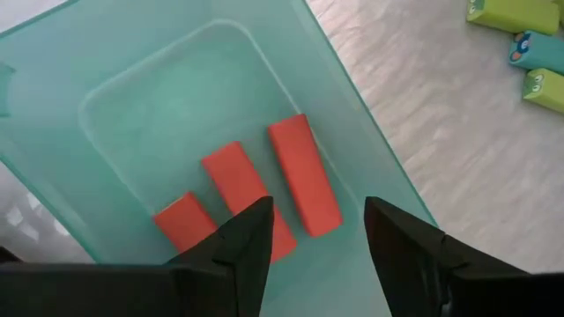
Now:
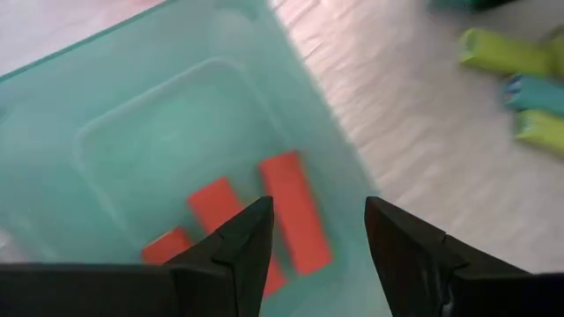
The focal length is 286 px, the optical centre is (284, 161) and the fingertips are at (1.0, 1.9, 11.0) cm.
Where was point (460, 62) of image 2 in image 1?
[469, 20]
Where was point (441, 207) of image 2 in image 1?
[450, 169]
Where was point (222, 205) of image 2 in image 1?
[235, 168]
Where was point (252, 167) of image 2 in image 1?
[262, 131]
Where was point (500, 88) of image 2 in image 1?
[509, 47]
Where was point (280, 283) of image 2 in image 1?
[291, 247]
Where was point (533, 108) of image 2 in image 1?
[542, 69]
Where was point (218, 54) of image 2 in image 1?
[224, 16]
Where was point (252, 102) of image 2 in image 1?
[260, 66]
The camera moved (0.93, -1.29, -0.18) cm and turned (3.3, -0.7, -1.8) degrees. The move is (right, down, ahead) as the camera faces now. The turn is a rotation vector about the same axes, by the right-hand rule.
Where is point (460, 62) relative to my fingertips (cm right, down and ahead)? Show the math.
Same point in image 1: (469, 20)
Lens distortion: small
With the camera's turn undone = (469, 20) rotated by (-3.3, 0.7, 1.8) degrees = (473, 45)
Shift in y = 45 - 62 = -17 px
Pixels from centre = 45 - 161 = -116 px
Depth = (focal length * move down - pixels from centre * move ahead) / shift = (286 * (-1.29) - (-116) * (-0.18)) / (-17) = (-368.94 - 20.88) / (-17) = -389.82 / (-17) = 22.9 cm
Right of the camera ≈ 14.3 cm
Down from the camera ≈ -8.0 cm
From the fingertips = (right, down, depth) - fingertips = (14.3, -8.0, 22.9) - (1.0, 1.9, 11.0) = (13.3, -9.9, 11.9) cm
If I closed now, would that point be between the fingertips? no
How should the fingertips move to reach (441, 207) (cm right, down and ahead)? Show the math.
Same point in image 1: (450, 169)
Lens distortion: small
With the camera's turn undone = (450, 169) rotated by (-3.3, 0.7, 1.8) degrees = (455, 191)
Shift in y = 191 - 207 = -16 px
Pixels from centre = 191 - 161 = 30 px
Depth = (focal length * move down - pixels from centre * move ahead) / shift = (286 * (-1.29) - 30 * (-0.18)) / (-16) = (-368.94 - (-5.4)) / (-16) = -363.54 / (-16) = 22.7 cm
Right of the camera ≈ 12.6 cm
Down from the camera ≈ 3.7 cm
From the fingertips = (right, down, depth) - fingertips = (12.6, 3.7, 22.7) - (1.0, 1.9, 11.0) = (11.6, 1.8, 11.7) cm
If I closed now, would that point be between the fingertips? no
